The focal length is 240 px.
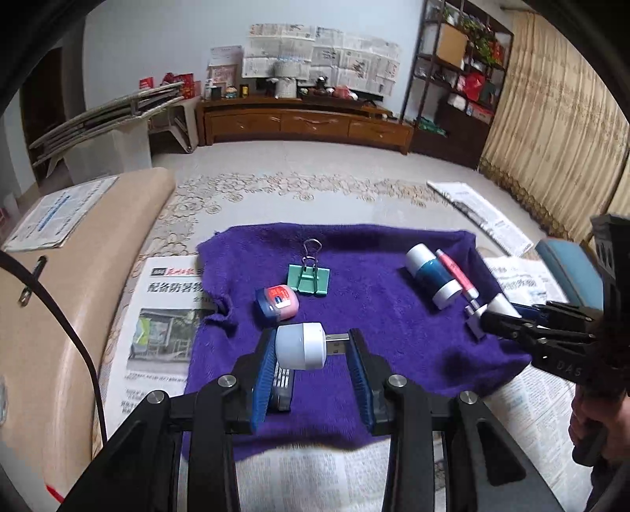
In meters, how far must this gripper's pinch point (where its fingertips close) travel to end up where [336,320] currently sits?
0.103

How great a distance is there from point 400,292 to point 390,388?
0.677ft

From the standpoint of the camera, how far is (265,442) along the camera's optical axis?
5.33 inches

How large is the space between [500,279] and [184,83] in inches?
85.01

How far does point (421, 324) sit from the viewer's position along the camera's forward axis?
23.5 cm

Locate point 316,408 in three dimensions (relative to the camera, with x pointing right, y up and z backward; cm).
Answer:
(0.4, -10.7, -17.2)

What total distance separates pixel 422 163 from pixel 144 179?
220.3 cm

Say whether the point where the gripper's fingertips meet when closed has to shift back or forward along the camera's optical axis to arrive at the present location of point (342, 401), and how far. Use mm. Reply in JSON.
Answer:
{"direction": "forward", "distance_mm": 47}

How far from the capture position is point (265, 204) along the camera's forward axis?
1.186ft

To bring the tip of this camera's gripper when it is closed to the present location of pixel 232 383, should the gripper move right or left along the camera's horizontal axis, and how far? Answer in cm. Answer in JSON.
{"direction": "left", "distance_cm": 2.6}

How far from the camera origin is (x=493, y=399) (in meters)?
0.179

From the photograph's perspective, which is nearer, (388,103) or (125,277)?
(125,277)

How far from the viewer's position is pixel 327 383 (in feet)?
0.616

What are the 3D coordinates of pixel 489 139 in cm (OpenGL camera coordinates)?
(199.1, 150.5, -183.9)

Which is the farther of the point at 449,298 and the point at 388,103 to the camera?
the point at 388,103

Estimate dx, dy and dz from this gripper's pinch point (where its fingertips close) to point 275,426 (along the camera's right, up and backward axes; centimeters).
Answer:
(-2.3, -6.3, -0.2)

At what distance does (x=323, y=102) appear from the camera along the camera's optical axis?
5.105 ft

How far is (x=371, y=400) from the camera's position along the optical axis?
0.224ft

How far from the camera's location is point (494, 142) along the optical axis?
5.888 ft

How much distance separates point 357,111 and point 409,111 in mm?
743

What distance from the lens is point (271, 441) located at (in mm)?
135

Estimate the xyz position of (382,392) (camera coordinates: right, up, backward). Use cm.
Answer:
(2.4, -3.9, -7.1)

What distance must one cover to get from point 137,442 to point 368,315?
22.2 centimetres

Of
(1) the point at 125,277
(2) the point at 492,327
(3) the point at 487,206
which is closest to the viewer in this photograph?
(2) the point at 492,327

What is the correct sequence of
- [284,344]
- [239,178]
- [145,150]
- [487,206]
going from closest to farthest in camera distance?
1. [284,344]
2. [239,178]
3. [487,206]
4. [145,150]

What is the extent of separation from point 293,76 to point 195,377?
6.633 ft

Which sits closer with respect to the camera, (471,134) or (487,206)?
(487,206)
